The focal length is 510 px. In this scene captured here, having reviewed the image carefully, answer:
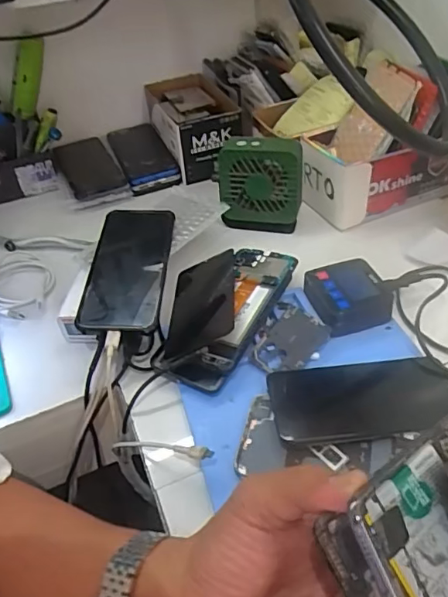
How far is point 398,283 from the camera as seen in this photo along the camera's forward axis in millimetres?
531

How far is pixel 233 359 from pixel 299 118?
0.379 m

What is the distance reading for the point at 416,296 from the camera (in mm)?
533

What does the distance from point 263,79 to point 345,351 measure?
1.342 feet

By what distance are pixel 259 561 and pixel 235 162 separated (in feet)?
1.432

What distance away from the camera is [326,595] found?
0.281m

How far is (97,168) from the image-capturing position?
0.733 meters

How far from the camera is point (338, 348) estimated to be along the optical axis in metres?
0.481

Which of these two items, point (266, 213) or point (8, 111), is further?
point (8, 111)

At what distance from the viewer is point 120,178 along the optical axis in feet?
2.322

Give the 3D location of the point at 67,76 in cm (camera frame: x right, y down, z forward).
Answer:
(-24.9, -35.4, 78.9)

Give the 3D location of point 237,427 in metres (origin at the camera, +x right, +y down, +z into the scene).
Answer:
(0.012, 0.105, 0.435)

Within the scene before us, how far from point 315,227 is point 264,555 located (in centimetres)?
45.3

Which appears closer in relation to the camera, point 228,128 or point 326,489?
point 326,489

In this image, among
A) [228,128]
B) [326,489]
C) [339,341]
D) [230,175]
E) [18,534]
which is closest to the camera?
[326,489]

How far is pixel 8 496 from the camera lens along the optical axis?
386mm

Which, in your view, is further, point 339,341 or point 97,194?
point 97,194

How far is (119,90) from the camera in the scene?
0.827 meters

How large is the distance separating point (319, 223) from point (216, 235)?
133mm

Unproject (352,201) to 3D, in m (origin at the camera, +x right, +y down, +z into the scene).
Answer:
(0.154, -0.117, 0.606)

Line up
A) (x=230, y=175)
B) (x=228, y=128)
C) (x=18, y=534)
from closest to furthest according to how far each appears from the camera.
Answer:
(x=18, y=534), (x=230, y=175), (x=228, y=128)

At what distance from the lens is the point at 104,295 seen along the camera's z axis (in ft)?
2.632

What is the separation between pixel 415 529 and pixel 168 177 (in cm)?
57.8
